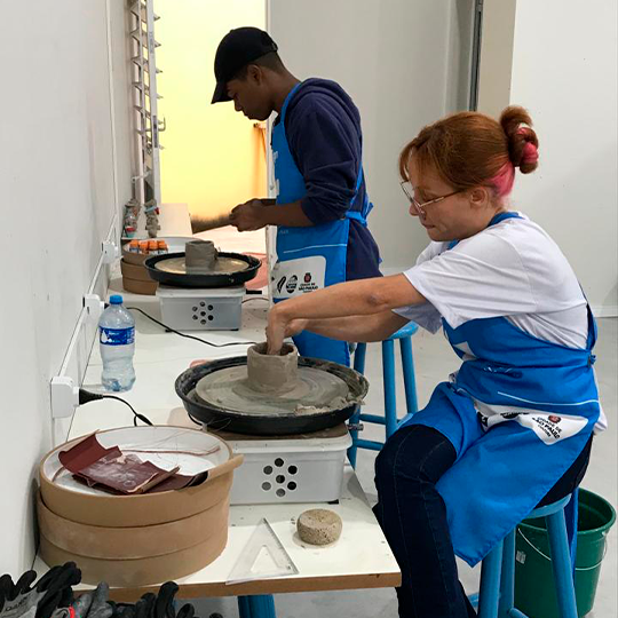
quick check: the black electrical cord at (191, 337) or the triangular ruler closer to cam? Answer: the triangular ruler
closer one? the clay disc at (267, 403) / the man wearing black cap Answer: the clay disc
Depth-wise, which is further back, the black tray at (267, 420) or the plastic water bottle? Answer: the plastic water bottle
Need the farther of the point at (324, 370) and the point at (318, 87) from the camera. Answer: the point at (318, 87)
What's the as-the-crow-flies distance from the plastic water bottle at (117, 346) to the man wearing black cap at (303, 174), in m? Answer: about 0.76m
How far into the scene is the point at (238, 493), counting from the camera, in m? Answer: about 2.22m
